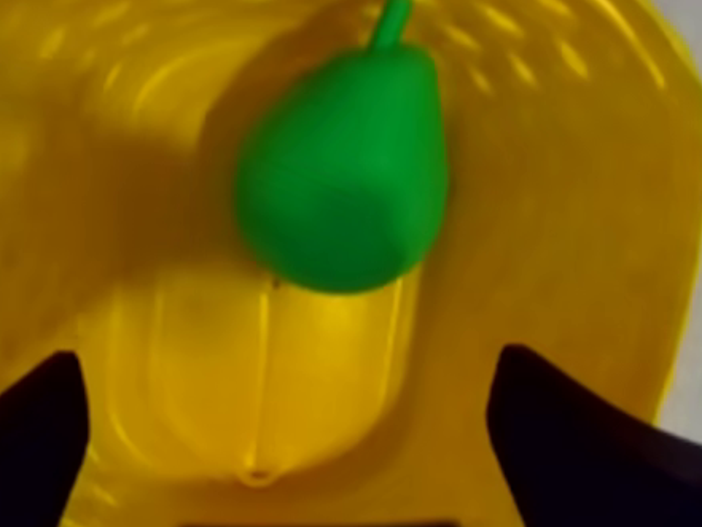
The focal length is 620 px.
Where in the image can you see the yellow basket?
(34,195)

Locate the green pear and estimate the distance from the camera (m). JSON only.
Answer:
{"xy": [347, 160], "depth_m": 0.173}

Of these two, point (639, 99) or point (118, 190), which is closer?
point (639, 99)

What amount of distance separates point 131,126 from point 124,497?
139mm

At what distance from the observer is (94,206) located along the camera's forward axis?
183mm

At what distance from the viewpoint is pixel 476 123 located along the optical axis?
213mm

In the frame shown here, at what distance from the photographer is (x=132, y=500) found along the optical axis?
0.22m

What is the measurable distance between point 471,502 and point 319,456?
6.9cm

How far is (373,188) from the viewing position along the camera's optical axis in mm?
176

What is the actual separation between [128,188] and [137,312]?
0.05 metres

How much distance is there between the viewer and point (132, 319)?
0.707 feet

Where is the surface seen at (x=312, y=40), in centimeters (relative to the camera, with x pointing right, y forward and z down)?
(-1.2, 19.5, -7.4)

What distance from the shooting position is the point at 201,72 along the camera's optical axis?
19.4 cm

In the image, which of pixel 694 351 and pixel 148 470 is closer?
pixel 148 470

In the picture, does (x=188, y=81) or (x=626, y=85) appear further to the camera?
(x=188, y=81)

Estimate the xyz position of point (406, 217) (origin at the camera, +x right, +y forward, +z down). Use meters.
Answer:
(0.017, 0.183, -0.014)

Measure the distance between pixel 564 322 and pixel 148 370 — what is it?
0.499 ft

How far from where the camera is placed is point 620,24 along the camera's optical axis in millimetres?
147

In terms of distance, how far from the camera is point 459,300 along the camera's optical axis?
0.777 feet
